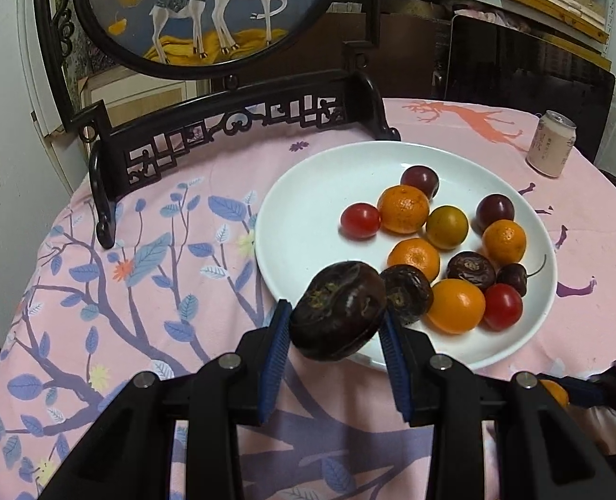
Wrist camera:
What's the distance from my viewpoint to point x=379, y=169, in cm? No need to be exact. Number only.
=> 30
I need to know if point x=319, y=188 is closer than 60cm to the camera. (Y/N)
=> Y
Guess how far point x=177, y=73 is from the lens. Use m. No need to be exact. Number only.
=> 0.25
